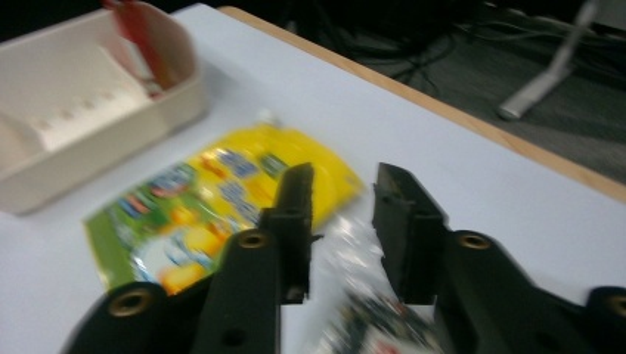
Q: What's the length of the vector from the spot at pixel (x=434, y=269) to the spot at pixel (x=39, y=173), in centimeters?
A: Approximately 32.6 cm.
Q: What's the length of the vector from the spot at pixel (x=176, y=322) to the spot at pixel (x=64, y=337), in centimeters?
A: Approximately 23.4 cm.
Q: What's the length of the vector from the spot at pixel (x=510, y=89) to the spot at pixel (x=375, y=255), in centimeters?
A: Approximately 146.2 cm.
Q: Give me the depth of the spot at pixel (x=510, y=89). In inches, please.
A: Maybe 54.3 in.
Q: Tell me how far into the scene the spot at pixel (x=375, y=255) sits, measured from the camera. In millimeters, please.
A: Looks like 242 mm.
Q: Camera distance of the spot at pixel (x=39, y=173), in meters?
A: About 0.270 m from the camera.
